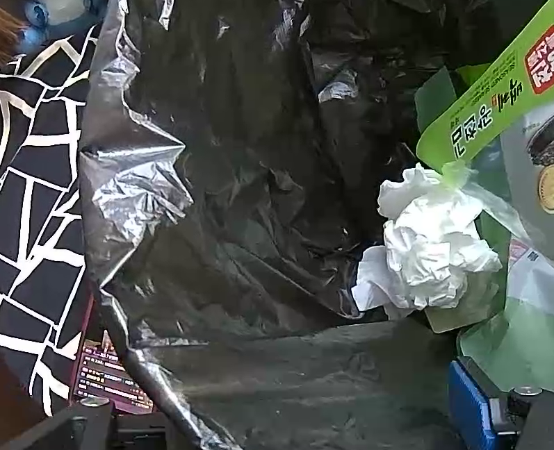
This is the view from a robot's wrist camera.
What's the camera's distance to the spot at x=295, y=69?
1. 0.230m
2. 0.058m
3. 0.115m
1. 0.230m

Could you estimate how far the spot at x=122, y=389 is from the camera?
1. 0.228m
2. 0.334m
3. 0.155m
2. 0.334m

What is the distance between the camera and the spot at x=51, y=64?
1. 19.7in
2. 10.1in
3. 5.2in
1. 19.7in

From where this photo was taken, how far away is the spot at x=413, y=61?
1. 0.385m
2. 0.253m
2. 0.253m

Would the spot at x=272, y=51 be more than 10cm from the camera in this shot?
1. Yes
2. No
1. Yes

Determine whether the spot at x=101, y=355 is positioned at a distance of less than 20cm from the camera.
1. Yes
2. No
2. No

